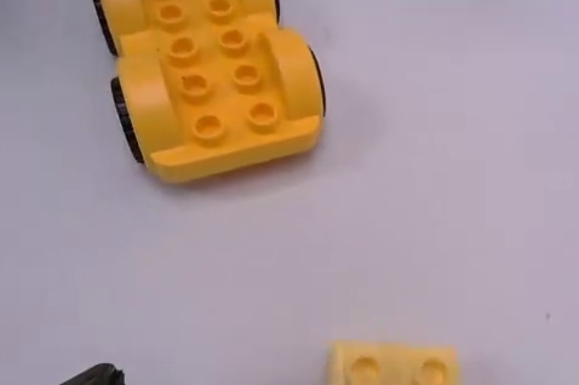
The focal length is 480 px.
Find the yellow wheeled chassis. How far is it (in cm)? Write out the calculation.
Pixel: (215, 67)
Opposite edges: (118, 74), (297, 33)
Span in pixels = √((297 - 118)² + (74 - 33)²) = 184 px
Actual span ≈ 5.4 cm
Depth = focal length · actual span / span in pixels = 480 · 5.4 / 184 = 14.1 cm
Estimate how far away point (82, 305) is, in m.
0.131
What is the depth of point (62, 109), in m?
0.160
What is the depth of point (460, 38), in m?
0.205
